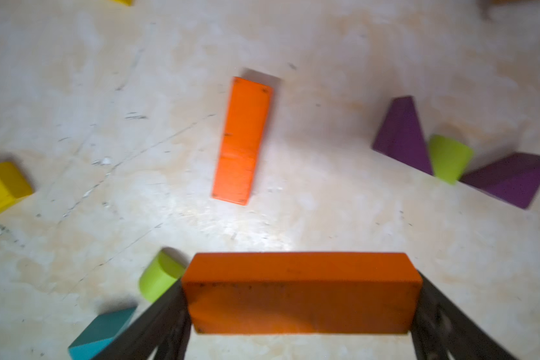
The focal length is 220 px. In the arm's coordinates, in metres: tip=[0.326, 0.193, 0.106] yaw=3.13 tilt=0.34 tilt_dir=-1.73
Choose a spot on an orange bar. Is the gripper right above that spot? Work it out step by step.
Orange bar: pixel (298, 304)
Going straight down, the gripper lands at: (291, 288)
Gap right in the image ≈ 0.002 m
Gap up in the image ≈ 0.002 m
Image right, in the arm's axes = (cos(yaw), sin(yaw)) = (cos(3.13), sin(3.13)) = (-1.000, 0.012)
Image up, in the arm's axes = (-sin(yaw), cos(yaw)) = (-0.012, -1.000)
Move = gap right × image right + gap up × image up = 0.002 × (-1.000, 0.012) + 0.002 × (-0.012, -1.000) = (-0.002, -0.002) m
Goal = tip + move = (0.326, 0.193) + (-0.002, -0.002) = (0.324, 0.191) m
Length of the move = √((-0.002)² + (-0.002)²) = 0.003 m
Lined up (within 0.02 m)? 0.003 < 0.02, so yes
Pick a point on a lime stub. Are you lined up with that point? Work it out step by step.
Lime stub: pixel (450, 159)
Going straight down, the gripper lands at: (291, 288)
Gap right in the image ≈ 0.130 m
Gap up in the image ≈ 0.045 m
Image right, in the arm's axes = (cos(yaw), sin(yaw)) = (cos(3.13), sin(3.13)) = (-1.000, 0.012)
Image up, in the arm's axes = (-sin(yaw), cos(yaw)) = (-0.012, -1.000)
Move = gap right × image right + gap up × image up = 0.130 × (-1.000, 0.012) + 0.045 × (-0.012, -1.000) = (-0.131, -0.043) m
Goal = tip + move = (0.326, 0.193) + (-0.131, -0.043) = (0.195, 0.150) m
Length of the move = √((-0.131)² + (-0.043)²) = 0.138 m
Lined up (within 0.02 m)? 0.138 ≥ 0.02, so no
